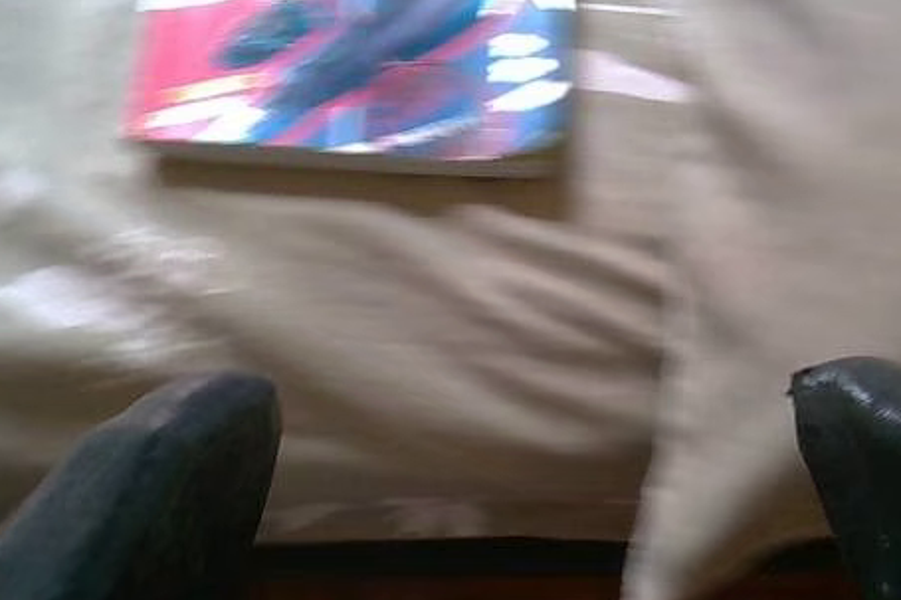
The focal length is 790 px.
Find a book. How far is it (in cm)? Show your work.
Pixel: (333, 24)
Endpoints: (140, 13), (571, 32)
Size in pixels = sqrt((571 - 140)^2 + (32 - 13)^2) = 431 px
Actual size: about 15.3 cm
Depth = focal length * actual size / size in pixels = 790 * 15.3 / 431 = 28.0 cm
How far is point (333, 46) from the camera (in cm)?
27.2
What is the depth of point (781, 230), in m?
0.215
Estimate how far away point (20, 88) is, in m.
0.278
